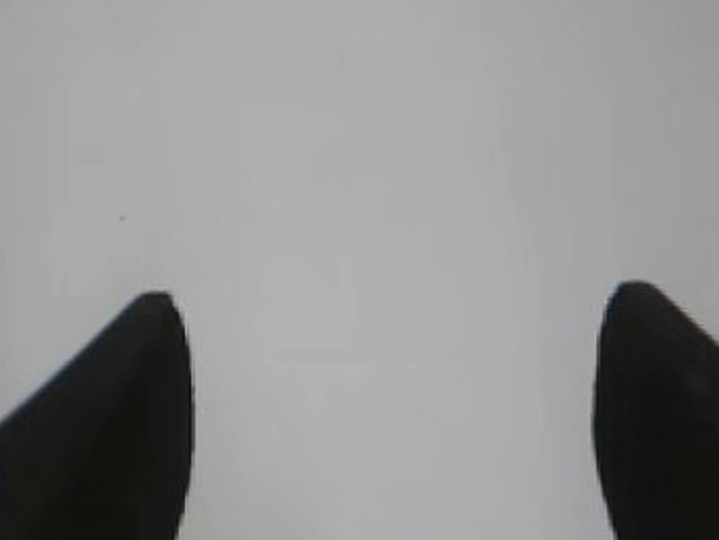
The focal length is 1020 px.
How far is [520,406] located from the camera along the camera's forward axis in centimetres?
30.4

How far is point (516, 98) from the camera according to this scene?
36.1 cm

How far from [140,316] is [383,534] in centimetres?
19.1

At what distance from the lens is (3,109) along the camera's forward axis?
364 mm

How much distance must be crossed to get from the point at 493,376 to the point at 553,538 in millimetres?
49

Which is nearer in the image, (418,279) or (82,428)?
(82,428)

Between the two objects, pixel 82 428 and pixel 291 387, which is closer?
pixel 82 428

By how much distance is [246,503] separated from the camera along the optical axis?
29.3cm

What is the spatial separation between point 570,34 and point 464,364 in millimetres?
143

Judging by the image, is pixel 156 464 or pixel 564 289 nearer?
pixel 156 464

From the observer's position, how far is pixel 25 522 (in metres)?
0.078

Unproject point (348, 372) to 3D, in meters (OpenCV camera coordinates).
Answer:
(-0.003, 0.030, 0.310)

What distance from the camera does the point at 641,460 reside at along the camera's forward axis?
10.5cm

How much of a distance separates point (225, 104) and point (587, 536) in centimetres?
18.8

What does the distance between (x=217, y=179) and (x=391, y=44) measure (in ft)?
0.280

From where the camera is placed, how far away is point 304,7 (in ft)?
1.266

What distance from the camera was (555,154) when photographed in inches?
13.71

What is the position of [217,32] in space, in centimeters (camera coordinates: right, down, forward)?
(-5.4, -9.0, 38.0)

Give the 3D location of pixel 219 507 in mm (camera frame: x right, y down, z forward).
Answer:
(-38, 65, 293)

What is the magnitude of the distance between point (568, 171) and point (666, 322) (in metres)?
0.245

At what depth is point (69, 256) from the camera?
1.093 feet
